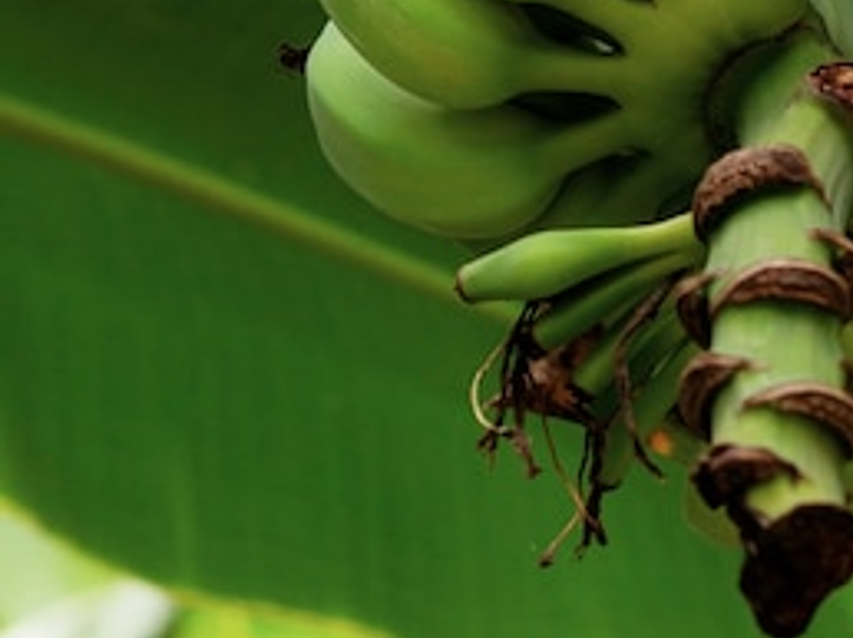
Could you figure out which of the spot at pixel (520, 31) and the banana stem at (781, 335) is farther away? the spot at pixel (520, 31)
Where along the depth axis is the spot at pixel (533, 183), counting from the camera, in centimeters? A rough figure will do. 98 cm
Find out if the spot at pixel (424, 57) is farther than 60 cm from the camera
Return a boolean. true
